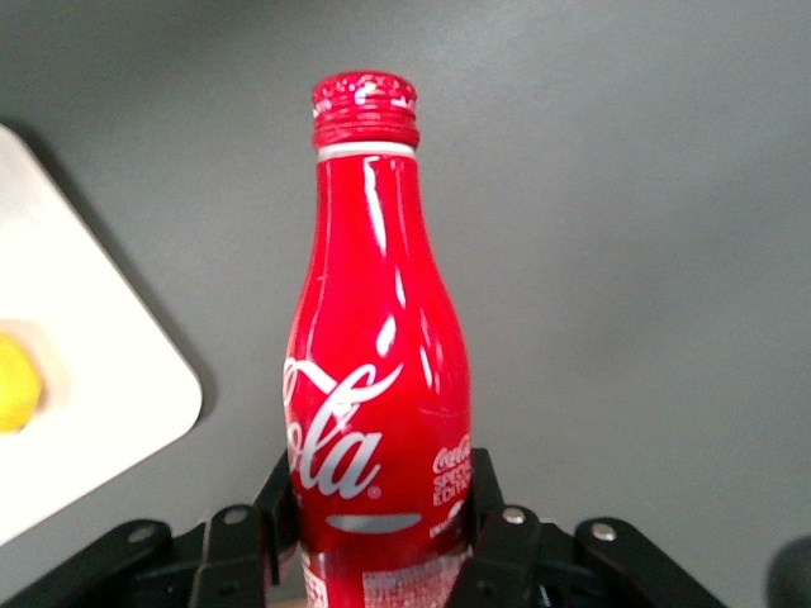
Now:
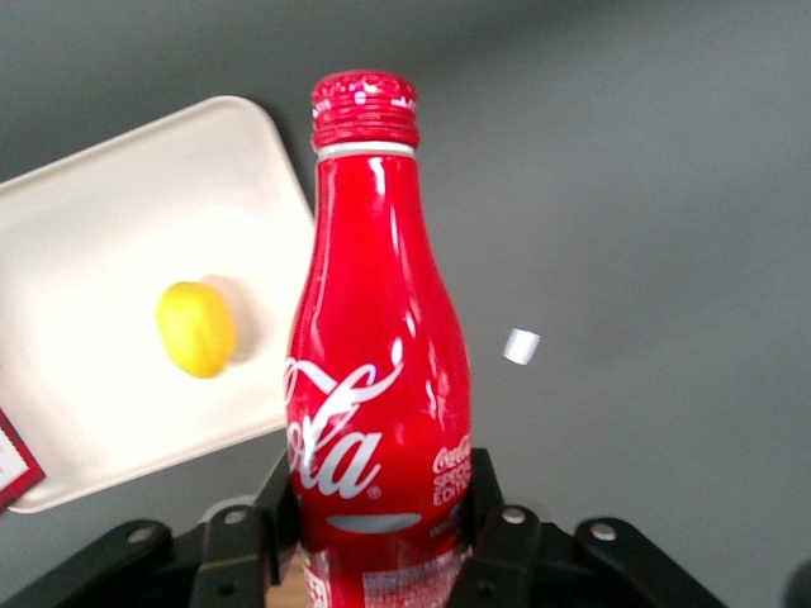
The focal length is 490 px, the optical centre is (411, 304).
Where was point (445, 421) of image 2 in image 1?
moved
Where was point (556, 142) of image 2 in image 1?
hidden
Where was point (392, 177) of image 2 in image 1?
moved
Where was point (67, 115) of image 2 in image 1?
out of view
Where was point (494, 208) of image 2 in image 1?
[292, 180]
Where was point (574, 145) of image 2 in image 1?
hidden
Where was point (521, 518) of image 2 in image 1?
on the gripper
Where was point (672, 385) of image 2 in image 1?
[543, 337]
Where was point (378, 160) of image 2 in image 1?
moved
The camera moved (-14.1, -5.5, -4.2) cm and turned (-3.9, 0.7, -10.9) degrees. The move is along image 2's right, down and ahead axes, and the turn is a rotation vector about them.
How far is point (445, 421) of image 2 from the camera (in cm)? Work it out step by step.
In image 1: it moved, so can't triangulate
Estimated depth ≈ 11.8 cm
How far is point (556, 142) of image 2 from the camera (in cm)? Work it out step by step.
In image 1: hidden, so can't triangulate
Estimated depth ≈ 38.7 cm
